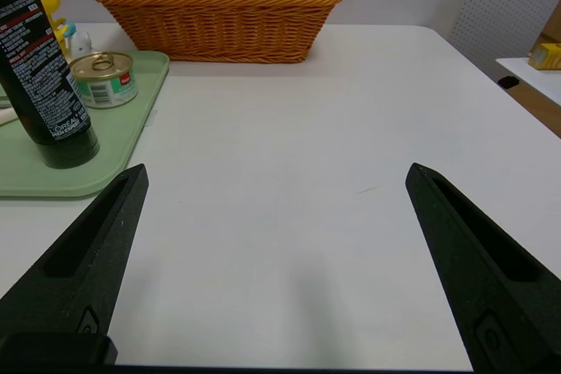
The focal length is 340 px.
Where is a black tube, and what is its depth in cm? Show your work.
Pixel: (39, 78)
Endpoints: (5, 91), (64, 58)
Apparent size = √((64 − 5)² + (91 − 58)²) = 68 px
Real size ≈ 4.5 cm
Depth = focal length × real size ÷ apparent size = 340 × 4.5 ÷ 68 = 22.5 cm
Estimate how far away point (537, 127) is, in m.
0.337
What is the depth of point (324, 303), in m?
0.191
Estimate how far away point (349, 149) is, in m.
0.306
